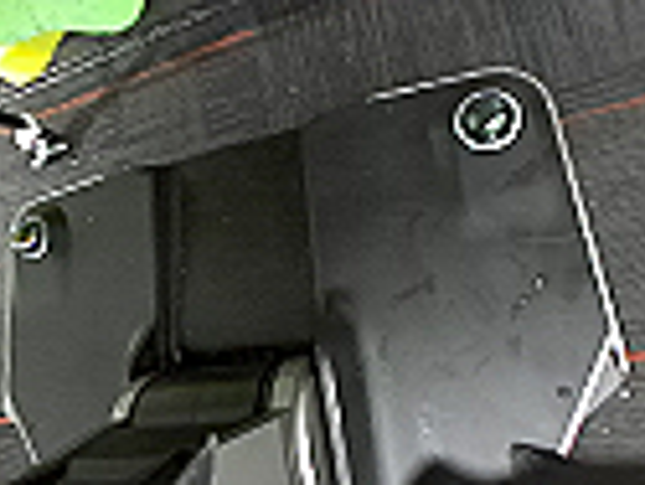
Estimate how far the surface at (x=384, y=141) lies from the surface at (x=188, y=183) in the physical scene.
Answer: 25.3 centimeters
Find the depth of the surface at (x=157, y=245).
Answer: 50.4 centimeters
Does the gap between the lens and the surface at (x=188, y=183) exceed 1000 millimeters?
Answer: no
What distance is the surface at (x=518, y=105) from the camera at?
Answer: 40.3 centimeters
